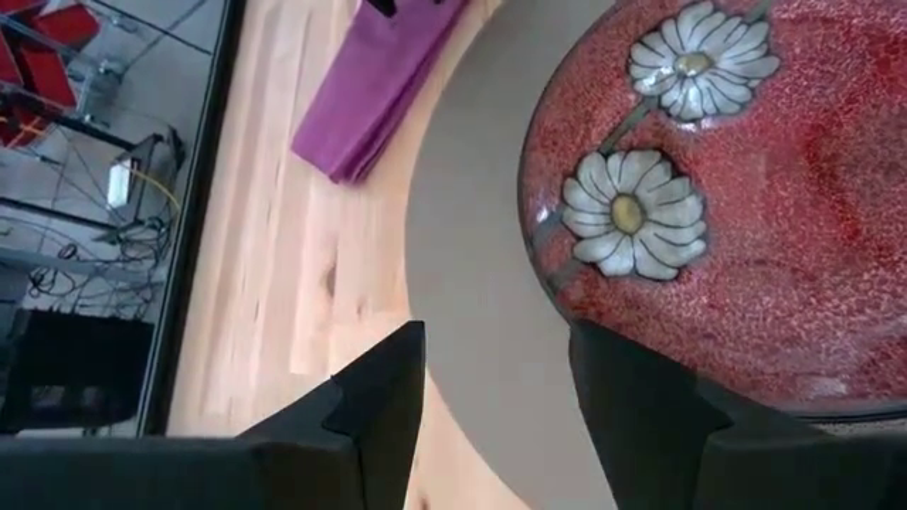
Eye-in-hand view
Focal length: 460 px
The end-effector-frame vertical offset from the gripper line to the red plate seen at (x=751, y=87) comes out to six centimetres up.
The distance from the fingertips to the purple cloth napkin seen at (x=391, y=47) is thirty-three centimetres.
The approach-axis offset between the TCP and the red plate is twelve centimetres.
